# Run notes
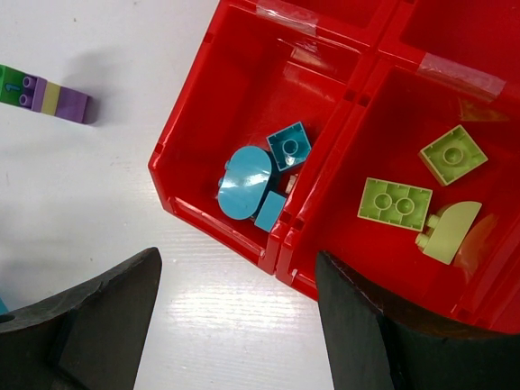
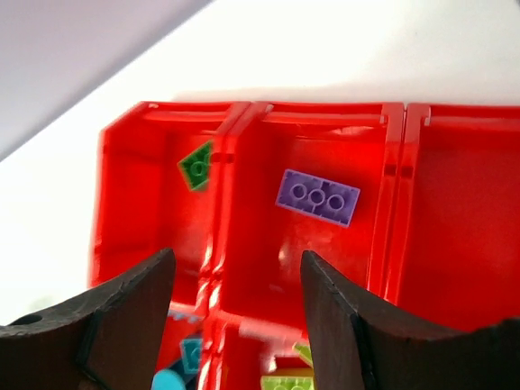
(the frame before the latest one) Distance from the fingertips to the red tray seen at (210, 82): 17.0 cm.
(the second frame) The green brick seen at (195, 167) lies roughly 19.6 cm from the fingertips.
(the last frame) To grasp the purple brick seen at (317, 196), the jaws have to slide right.
